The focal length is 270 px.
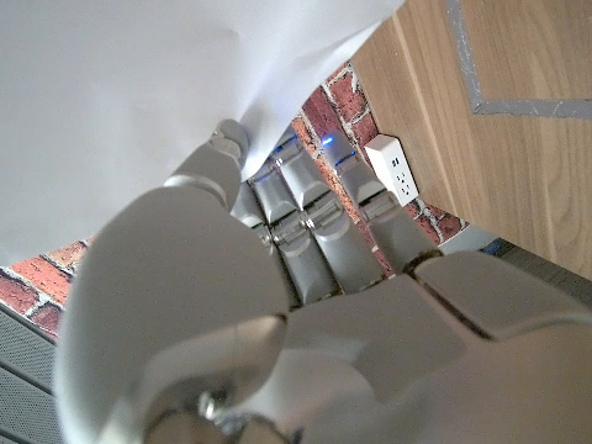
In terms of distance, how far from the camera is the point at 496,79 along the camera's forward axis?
31.4cm

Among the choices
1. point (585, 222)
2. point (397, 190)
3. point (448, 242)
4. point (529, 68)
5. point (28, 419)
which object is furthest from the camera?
point (28, 419)

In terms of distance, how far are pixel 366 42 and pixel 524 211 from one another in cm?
34.7

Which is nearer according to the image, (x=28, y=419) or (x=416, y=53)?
(x=416, y=53)

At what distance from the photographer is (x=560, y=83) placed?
261mm

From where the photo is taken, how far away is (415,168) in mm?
583

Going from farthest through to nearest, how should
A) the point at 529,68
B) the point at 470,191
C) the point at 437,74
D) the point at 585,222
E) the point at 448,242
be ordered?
the point at 448,242, the point at 470,191, the point at 437,74, the point at 585,222, the point at 529,68

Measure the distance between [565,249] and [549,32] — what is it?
246 millimetres

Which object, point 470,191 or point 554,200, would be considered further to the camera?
point 470,191

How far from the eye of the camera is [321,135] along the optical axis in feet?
2.016

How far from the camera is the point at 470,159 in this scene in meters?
0.422

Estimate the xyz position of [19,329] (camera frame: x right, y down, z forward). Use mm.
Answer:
(-1133, 406, 1080)

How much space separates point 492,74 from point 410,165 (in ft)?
0.944

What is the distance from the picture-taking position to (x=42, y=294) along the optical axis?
534mm

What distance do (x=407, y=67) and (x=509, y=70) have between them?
0.531 feet

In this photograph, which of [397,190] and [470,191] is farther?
[397,190]

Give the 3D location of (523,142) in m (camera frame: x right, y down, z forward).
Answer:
(0.263, -0.084, 0.328)

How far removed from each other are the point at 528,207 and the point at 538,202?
0.060 ft

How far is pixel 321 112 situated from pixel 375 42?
0.165m

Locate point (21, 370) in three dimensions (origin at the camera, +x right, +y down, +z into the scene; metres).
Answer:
(-1.148, 0.571, 1.101)

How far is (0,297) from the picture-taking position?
0.517 m

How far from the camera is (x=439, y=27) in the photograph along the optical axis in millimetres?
339

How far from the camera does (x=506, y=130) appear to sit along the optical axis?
33.9cm
